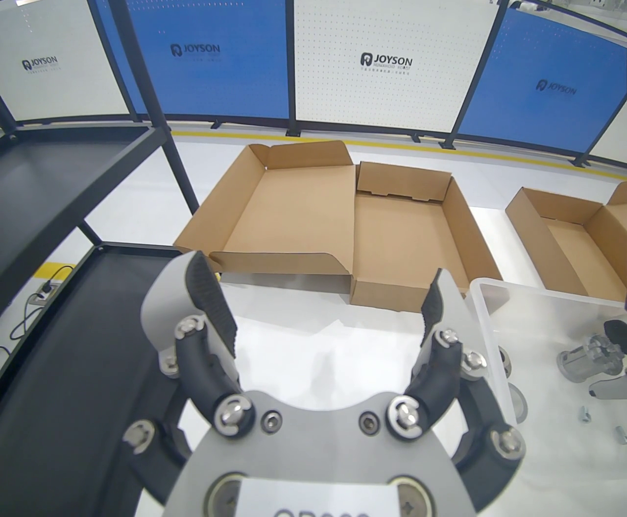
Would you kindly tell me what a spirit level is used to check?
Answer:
Whether a surface is level or plumb
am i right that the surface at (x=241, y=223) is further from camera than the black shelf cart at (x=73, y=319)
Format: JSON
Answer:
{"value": false}
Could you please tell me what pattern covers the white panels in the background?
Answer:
Rows of small dots or holes
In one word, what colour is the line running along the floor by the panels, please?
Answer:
Yellow
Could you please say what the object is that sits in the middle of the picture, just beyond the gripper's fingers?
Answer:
An open cardboard box
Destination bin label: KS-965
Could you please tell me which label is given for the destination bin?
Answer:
The destination bin label is KS-965.
